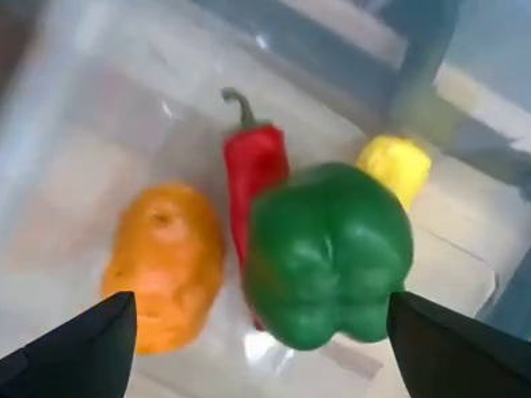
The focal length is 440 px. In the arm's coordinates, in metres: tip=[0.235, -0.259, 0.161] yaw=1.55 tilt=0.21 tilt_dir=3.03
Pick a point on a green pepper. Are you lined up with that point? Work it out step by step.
Green pepper: at (329, 257)
Spot straight below the gripper: (253, 254)
Gap right in the image: about 0.029 m
Gap up in the image: about 0.003 m
Image right, in the arm's axes = (cos(yaw), sin(yaw)) = (cos(1.55), sin(1.55)) = (0.021, 1.000)
Image up, in the arm's axes = (-sin(yaw), cos(yaw)) = (-1.000, 0.021)
Move = gap right * image right + gap up * image up = 0.029 * (0.021, 1.000) + 0.003 * (-1.000, 0.021) = (-0.002, 0.029) m
New position = tip + move = (0.235, -0.259) + (-0.002, 0.029) = (0.233, -0.230) m
Distance to move = sqrt((-0.002)^2 + 0.029^2) = 0.029 m
Lined up (within 0.02 m)? 0.029 >= 0.02, so no
